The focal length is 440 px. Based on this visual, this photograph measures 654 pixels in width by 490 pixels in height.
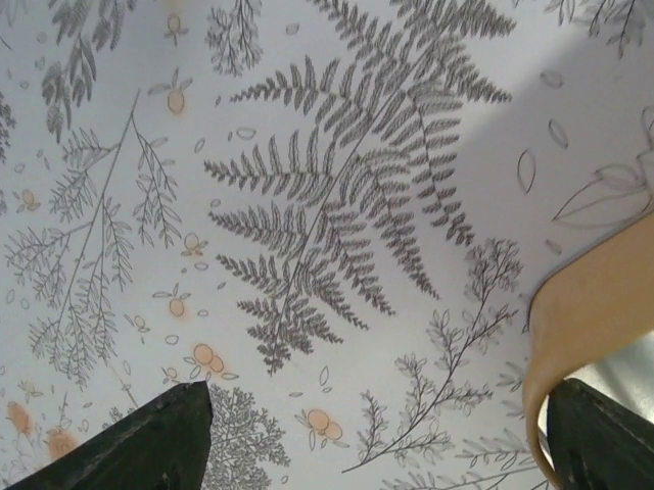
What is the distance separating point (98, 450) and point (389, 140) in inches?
4.45

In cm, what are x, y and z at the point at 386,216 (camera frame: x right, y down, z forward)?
(2.1, -1.0, 15.0)

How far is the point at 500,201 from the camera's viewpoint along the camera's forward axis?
133 mm

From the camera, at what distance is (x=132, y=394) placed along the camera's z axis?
23.4cm

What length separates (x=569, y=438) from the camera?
7.9cm

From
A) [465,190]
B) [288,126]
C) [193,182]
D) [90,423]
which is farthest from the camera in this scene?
[90,423]

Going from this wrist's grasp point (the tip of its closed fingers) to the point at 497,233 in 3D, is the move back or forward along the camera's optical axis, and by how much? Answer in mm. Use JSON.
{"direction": "forward", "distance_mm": 41}

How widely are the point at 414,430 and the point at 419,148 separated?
0.346ft

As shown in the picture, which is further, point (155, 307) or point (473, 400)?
point (155, 307)

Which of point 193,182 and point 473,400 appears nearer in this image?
point 473,400

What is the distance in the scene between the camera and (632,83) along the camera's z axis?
0.361 feet

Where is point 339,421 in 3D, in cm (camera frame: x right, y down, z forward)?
(0.6, 7.2, 18.1)

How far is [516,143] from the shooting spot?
126 mm

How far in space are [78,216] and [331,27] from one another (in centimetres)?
15.0

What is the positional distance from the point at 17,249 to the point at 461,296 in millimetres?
227

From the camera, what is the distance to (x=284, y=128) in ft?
0.520

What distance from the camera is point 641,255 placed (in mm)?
102

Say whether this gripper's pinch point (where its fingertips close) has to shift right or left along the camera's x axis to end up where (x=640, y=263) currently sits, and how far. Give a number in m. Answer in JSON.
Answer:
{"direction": "right", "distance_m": 0.065}

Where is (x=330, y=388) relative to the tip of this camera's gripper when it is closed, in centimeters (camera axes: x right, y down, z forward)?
(-0.9, 2.4, 8.4)

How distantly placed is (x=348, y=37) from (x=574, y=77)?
69mm

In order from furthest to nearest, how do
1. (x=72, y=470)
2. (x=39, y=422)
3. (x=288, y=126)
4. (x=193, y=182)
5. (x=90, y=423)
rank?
(x=39, y=422) → (x=90, y=423) → (x=193, y=182) → (x=288, y=126) → (x=72, y=470)

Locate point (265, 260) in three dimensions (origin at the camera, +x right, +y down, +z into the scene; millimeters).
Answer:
(-24, 6, 177)

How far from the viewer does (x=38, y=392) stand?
0.270 meters

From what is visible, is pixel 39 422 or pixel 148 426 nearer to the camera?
pixel 148 426

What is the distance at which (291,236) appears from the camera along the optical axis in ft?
0.553

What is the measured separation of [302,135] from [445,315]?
80 millimetres

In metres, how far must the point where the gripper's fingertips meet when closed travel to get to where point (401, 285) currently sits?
0.065
